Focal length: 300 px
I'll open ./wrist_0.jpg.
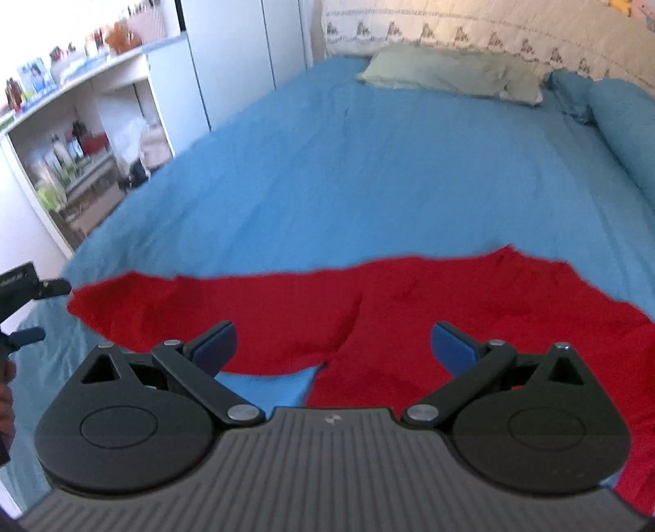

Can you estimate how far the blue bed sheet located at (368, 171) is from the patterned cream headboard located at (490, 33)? 105.7 cm.
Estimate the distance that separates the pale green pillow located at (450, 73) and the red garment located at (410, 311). 91.5 cm.
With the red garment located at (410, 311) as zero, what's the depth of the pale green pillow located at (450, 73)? 51.7 cm.
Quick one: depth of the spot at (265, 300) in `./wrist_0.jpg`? 34.0 cm.
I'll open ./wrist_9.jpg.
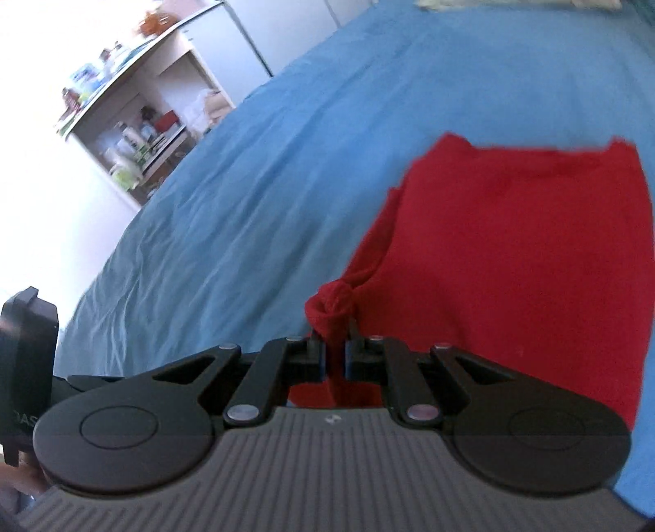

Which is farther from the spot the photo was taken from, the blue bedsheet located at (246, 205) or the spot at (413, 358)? The blue bedsheet located at (246, 205).
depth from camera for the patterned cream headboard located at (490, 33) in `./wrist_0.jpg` 88.2 cm.
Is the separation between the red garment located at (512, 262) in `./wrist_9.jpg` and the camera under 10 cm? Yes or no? No.
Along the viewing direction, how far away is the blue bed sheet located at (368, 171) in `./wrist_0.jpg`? 53.4 cm.
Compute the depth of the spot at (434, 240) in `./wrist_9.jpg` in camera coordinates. 16.3 cm.
